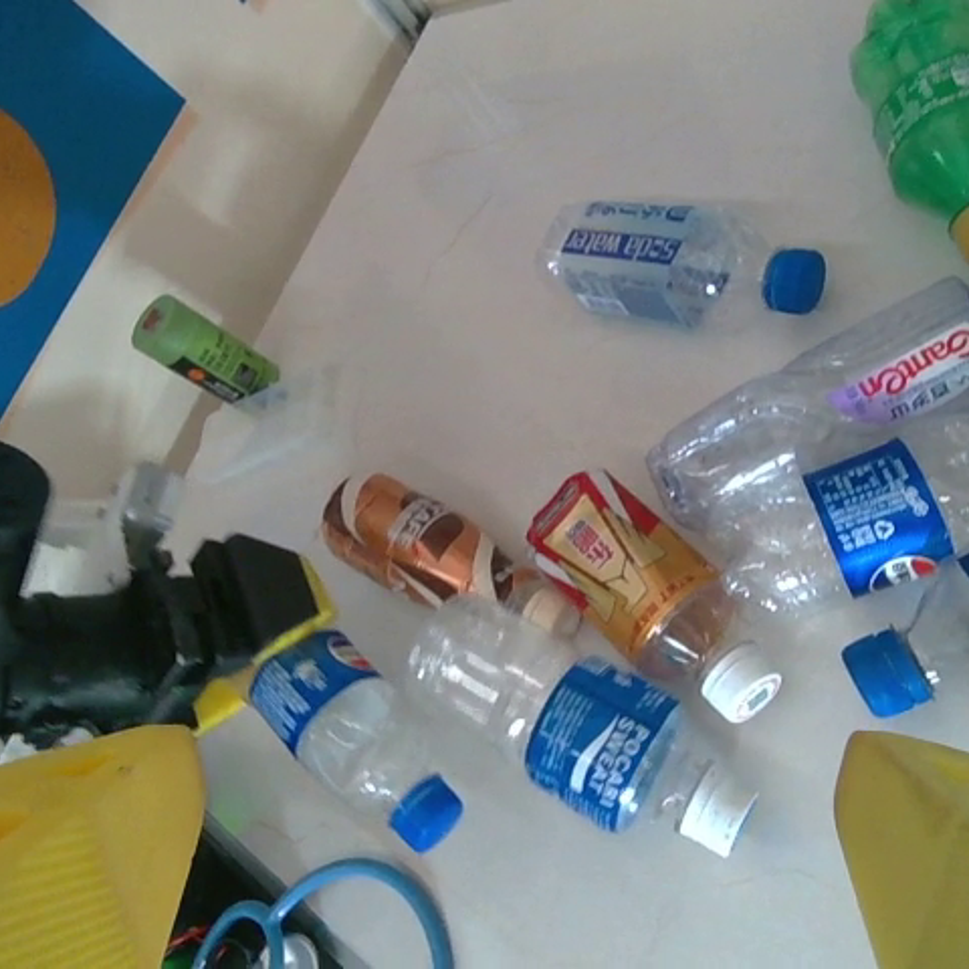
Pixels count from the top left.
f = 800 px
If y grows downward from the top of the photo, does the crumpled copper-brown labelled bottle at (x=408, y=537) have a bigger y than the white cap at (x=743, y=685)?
no
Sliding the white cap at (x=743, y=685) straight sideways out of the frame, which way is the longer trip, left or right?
left
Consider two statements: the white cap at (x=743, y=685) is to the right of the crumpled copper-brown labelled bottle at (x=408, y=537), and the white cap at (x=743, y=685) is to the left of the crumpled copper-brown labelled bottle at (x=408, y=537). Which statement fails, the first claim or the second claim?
the second claim
